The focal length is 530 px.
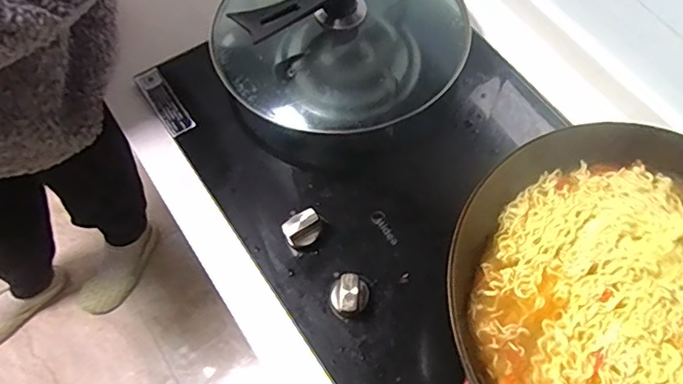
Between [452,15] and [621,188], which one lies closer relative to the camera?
[621,188]

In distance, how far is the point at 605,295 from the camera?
0.442 m

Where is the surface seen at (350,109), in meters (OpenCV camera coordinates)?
(0.013, -0.101, 0.650)

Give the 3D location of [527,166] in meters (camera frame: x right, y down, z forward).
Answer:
(0.176, -0.024, 0.484)

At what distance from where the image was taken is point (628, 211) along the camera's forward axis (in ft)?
1.491

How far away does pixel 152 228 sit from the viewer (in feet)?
4.344

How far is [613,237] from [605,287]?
0.046 m

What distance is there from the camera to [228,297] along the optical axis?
4.279 ft

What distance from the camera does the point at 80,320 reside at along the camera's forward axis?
1319 millimetres

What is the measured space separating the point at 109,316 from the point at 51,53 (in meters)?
0.840

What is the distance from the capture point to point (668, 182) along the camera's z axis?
481 mm

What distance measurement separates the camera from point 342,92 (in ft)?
2.103

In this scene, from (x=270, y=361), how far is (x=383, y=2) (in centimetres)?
90.9

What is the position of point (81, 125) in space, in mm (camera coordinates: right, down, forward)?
(-321, -84, 698)

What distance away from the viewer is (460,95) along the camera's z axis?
2.189ft

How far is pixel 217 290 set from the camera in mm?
1307

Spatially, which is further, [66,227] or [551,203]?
[66,227]

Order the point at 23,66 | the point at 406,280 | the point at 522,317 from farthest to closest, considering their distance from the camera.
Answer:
the point at 23,66
the point at 406,280
the point at 522,317

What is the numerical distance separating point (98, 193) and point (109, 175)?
0.052 metres

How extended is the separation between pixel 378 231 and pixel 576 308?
0.233 m

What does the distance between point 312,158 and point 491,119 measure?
0.232 meters

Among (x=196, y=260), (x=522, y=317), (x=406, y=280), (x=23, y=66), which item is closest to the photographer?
(x=522, y=317)

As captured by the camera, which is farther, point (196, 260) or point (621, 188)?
point (196, 260)
